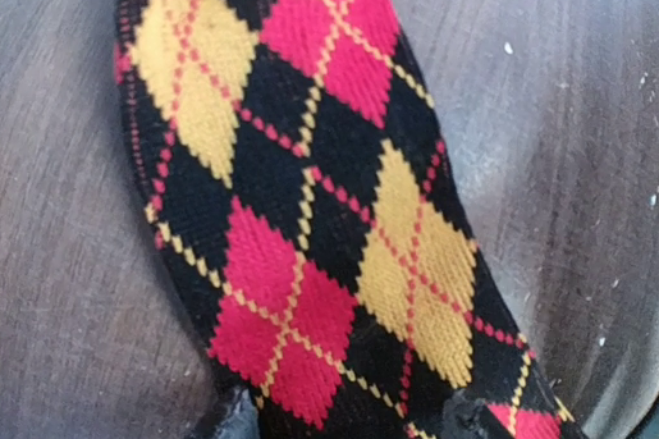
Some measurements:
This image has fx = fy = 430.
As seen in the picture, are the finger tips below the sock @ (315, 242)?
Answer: Yes.
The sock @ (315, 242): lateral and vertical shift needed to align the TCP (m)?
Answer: Left 0.008 metres and up 0.035 metres.
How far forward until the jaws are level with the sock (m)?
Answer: Approx. 0.019 metres.
